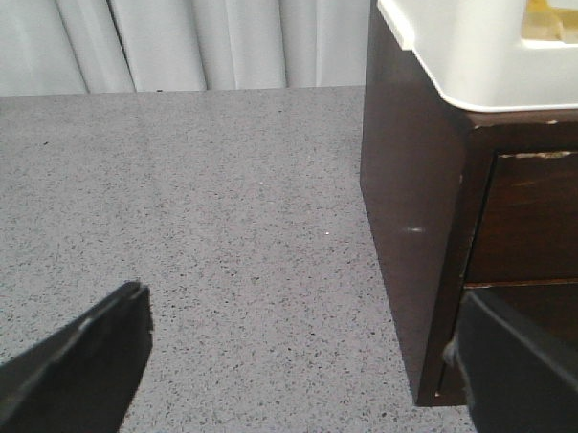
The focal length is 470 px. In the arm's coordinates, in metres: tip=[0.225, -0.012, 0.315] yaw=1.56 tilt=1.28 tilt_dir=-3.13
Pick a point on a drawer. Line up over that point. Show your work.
Drawer: pixel (539, 234)
Where the gripper would land: below the image
Gap right in the image ≈ 0.108 m
Gap up in the image ≈ 0.090 m
Image right, in the arm's axes = (cos(yaw), sin(yaw)) = (cos(1.56), sin(1.56)) = (0.011, 1.000)
Image up, in the arm's axes = (-sin(yaw), cos(yaw)) = (-1.000, 0.011)
Move = gap right × image right + gap up × image up = 0.108 × (0.011, 1.000) + 0.090 × (-1.000, 0.011) = (-0.089, 0.109) m
Goal = tip + move = (0.225, -0.012) + (-0.089, 0.109) = (0.136, 0.097) m
Distance to move = √((-0.089)² + 0.109²) = 0.141 m
Lined up to begin with (within 0.02 m)? 0.141 ≥ 0.02, so no
